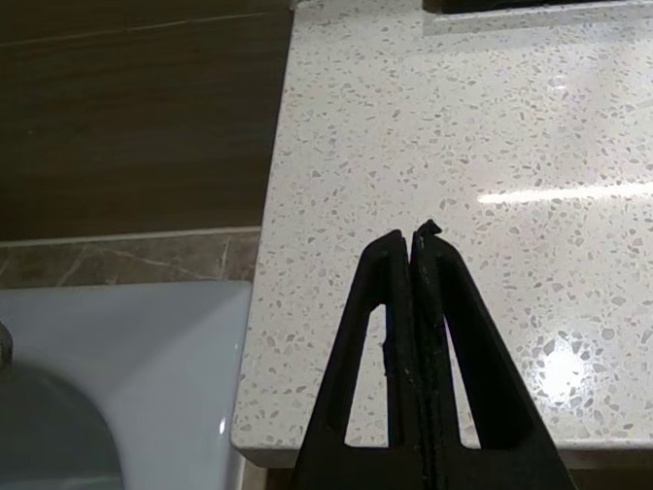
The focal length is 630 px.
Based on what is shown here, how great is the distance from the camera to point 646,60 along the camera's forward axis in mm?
362

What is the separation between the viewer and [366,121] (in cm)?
37.5

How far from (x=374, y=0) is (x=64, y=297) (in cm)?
42.7

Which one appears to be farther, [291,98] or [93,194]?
[93,194]

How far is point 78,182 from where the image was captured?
0.638m

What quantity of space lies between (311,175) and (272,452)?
156 millimetres

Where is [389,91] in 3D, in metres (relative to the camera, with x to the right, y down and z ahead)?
(0.039, -0.093, 0.385)

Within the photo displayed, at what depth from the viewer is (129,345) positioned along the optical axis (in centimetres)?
59.7

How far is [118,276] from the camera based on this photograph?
2.244ft

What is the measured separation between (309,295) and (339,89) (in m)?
0.145

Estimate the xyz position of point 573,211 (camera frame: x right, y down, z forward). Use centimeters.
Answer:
(12.6, -1.7, 31.5)

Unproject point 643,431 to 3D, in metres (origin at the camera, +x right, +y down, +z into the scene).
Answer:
(0.131, 0.077, 0.248)

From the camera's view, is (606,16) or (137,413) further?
(137,413)

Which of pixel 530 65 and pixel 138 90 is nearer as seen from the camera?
pixel 530 65

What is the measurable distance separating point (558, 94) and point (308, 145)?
147 millimetres

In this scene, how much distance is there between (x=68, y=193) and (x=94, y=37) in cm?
21.1

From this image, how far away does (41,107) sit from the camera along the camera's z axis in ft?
1.836

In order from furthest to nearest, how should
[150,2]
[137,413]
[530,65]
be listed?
[137,413], [150,2], [530,65]

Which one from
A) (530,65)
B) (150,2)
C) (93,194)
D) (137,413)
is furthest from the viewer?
(93,194)

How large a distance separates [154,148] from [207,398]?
0.233 m

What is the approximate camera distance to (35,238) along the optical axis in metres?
0.729

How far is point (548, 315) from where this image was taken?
0.286 m

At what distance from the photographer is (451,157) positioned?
349mm
